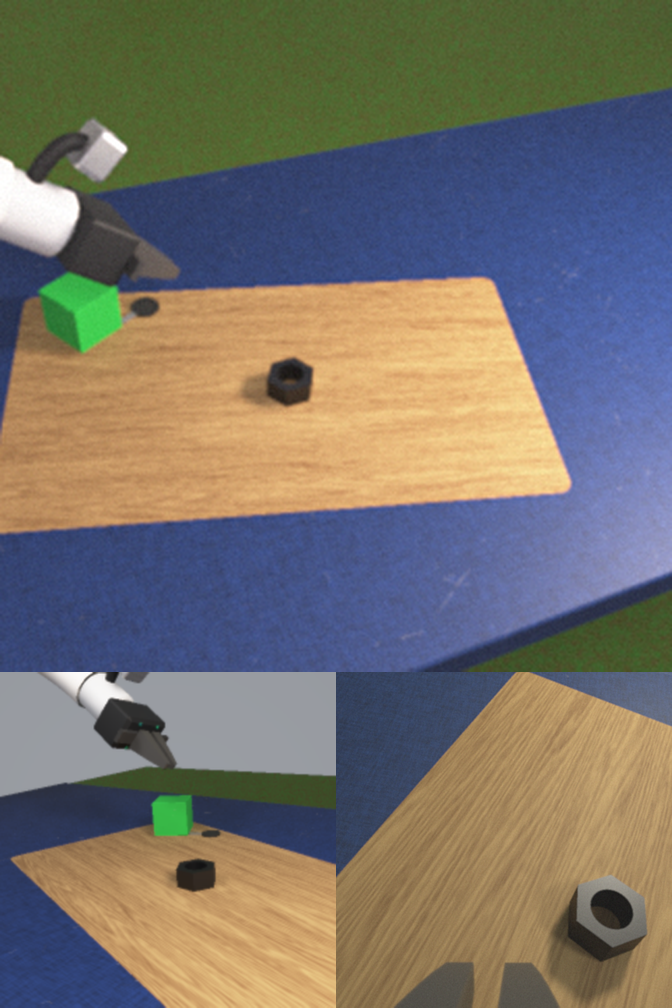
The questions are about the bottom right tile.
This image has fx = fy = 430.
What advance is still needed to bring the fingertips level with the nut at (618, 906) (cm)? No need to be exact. 14
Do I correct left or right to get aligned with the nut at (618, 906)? right
